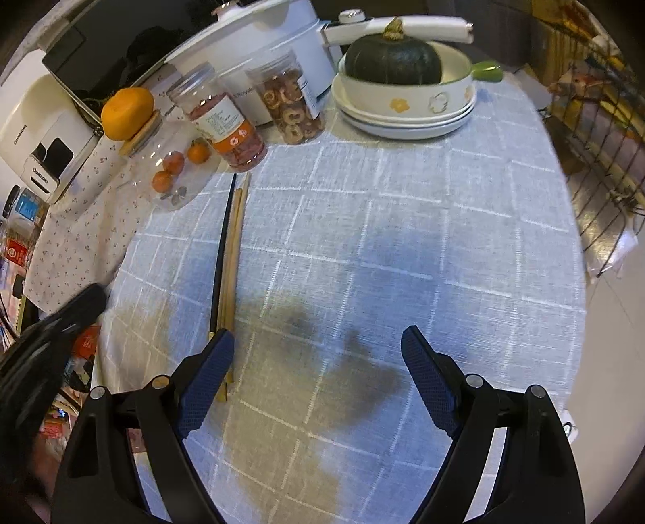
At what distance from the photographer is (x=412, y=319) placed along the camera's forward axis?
0.579 ft

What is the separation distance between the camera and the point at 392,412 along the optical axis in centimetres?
15.5

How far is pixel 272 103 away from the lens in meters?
0.235

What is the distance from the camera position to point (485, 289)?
6.44 inches

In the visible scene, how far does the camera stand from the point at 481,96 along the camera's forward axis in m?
0.227

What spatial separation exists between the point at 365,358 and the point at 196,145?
371mm

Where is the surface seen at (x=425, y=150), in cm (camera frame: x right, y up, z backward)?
(11.3, 12.3, -22.5)

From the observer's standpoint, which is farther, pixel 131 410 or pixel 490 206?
pixel 490 206

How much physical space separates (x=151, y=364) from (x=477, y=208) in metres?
0.393

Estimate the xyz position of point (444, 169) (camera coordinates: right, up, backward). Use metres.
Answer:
(0.125, 0.097, -0.211)

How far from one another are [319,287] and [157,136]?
29.0 cm

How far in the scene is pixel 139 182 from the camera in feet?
0.894

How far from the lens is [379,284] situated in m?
0.195

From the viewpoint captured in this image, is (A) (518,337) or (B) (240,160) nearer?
(A) (518,337)

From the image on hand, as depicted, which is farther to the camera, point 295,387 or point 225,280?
point 225,280

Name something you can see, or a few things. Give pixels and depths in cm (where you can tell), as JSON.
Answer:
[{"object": "grey checked cloth", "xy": [402, 242], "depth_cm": 20.0}, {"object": "red-filled jar", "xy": [226, 121], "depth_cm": 23.0}, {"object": "wire rack", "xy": [604, 141]}, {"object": "black chopstick", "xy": [221, 258], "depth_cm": 25.5}, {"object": "green squash", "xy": [393, 64], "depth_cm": 16.2}, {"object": "white cooker", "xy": [257, 52]}]

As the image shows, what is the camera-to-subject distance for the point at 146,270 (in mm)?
304

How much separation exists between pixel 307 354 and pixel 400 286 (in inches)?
3.59
